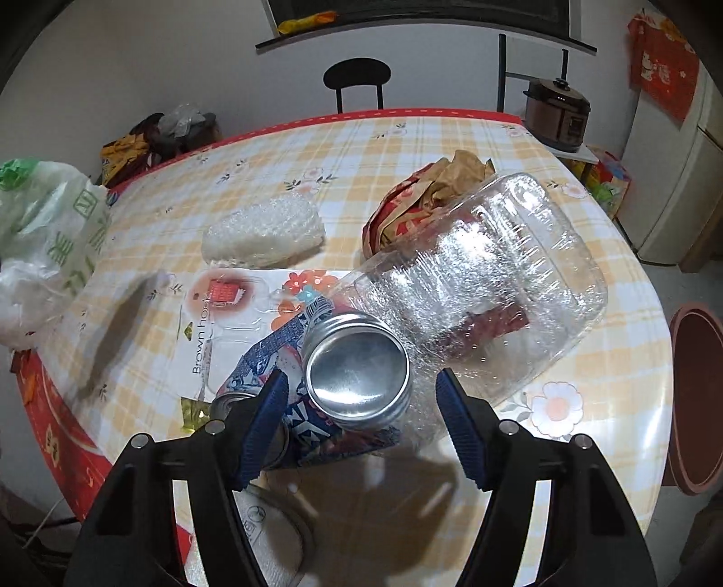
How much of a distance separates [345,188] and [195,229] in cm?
22.1

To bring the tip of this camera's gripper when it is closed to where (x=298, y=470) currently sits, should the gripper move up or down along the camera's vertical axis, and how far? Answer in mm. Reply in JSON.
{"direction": "down", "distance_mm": 82}

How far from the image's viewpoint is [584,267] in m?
0.122

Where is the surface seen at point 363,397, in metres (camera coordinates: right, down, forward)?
(0.002, 0.040, 0.111)

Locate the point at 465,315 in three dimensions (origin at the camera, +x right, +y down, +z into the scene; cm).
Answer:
(5.4, 0.8, 13.5)

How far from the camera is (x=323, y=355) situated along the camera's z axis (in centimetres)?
11.8

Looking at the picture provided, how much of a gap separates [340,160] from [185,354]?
30.7 cm

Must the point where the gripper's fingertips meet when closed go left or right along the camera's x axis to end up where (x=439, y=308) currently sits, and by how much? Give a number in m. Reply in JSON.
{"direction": "right", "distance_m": 0.040}

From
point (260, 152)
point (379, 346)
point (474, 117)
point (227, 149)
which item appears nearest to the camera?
point (379, 346)

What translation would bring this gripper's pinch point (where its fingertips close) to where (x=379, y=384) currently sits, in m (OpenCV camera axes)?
(0.007, -0.001, -0.015)

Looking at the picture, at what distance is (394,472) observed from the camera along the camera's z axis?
155 mm

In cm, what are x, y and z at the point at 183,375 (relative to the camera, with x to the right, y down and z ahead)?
(-14.1, 6.0, 18.6)

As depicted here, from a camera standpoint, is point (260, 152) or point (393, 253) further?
point (260, 152)

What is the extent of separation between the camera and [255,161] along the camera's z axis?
0.407m

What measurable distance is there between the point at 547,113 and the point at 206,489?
120.6 cm

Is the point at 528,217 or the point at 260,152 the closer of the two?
the point at 528,217

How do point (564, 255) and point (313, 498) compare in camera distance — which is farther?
point (313, 498)

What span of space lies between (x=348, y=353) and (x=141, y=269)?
15.42 inches

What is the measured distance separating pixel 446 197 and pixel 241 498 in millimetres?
263

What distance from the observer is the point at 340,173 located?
330mm

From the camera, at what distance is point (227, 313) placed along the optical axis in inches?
7.97

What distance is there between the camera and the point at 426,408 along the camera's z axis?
0.461 feet

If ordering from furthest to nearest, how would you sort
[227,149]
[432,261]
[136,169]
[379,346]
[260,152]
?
[136,169] → [227,149] → [260,152] → [432,261] → [379,346]

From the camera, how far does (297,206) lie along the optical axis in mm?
235

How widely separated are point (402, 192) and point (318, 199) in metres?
0.144

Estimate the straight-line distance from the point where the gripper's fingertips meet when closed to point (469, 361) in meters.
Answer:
0.058

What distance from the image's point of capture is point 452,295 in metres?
0.137
